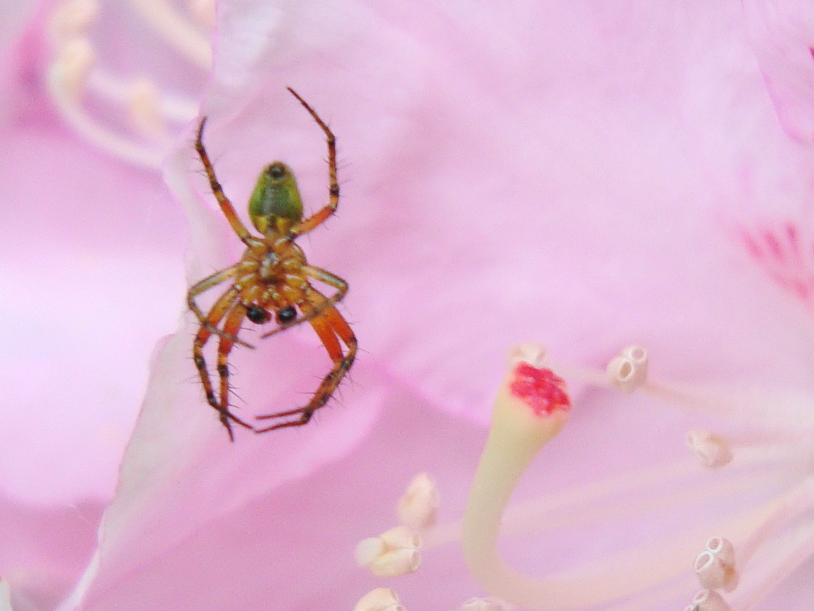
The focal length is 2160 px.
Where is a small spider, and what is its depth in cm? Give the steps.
Position in the image: (274, 284)
Opposite edges: (260, 433), (287, 88)
Size in the image = √((287 - 260)² + (433 - 88)²) = 346 px
Physical size ≈ 1.6 cm
Depth = focal length × physical size / size in the image = 2160 × 1.6 / 346 = 10.0 cm
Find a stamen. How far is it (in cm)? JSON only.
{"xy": [715, 605], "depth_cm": 9.4}
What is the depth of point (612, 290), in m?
0.102
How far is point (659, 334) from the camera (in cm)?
10.4
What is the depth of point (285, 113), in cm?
9.6
